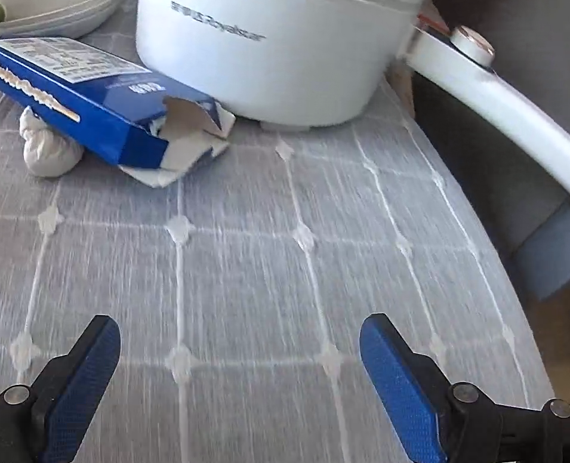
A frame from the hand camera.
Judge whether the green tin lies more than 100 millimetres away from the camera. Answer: This image doesn't seem to have a green tin in it.
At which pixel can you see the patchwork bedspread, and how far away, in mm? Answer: I can't spot any patchwork bedspread.
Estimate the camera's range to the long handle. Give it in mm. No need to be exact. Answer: around 229 millimetres
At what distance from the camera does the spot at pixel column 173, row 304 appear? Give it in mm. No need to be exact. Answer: around 161 millimetres
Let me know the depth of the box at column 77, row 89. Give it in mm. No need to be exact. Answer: around 155 millimetres
